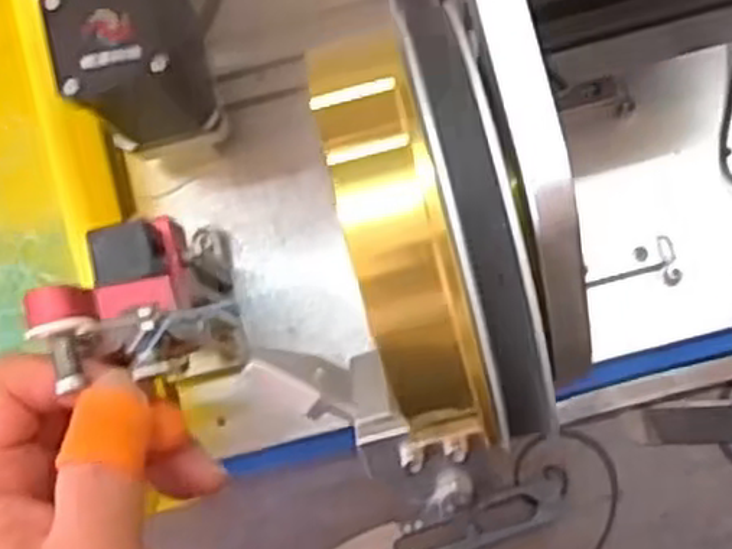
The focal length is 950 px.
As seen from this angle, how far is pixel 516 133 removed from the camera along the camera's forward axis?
21.1cm

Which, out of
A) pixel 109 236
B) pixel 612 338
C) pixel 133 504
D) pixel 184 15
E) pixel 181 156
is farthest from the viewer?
pixel 181 156

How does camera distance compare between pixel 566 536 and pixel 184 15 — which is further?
pixel 566 536

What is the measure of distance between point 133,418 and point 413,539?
16.4 cm

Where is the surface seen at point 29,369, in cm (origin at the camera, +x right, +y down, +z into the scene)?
(-10.2, 2.9, 29.5)

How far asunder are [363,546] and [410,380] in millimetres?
193

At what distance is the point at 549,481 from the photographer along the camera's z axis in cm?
40.0

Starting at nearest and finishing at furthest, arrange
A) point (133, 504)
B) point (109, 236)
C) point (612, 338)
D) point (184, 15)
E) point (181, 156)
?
point (133, 504) < point (109, 236) < point (184, 15) < point (612, 338) < point (181, 156)

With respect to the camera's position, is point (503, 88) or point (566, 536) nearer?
point (503, 88)

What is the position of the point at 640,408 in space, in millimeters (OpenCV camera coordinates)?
(118, 57, 396)

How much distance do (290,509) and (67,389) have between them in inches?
6.15

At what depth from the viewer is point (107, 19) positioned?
0.337m

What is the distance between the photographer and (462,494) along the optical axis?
0.931 ft

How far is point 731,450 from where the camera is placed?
15.33 inches

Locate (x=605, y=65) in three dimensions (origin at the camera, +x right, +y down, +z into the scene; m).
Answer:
(0.100, -0.086, 0.395)

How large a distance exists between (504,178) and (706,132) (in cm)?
21.9

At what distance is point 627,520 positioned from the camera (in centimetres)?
39.2

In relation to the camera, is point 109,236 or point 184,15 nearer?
point 109,236

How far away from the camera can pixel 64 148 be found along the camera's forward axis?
373 millimetres

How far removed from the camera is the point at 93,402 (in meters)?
0.281

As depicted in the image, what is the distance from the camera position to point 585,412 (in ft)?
1.306

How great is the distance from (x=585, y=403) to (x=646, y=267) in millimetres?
64

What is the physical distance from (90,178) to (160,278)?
0.091 m
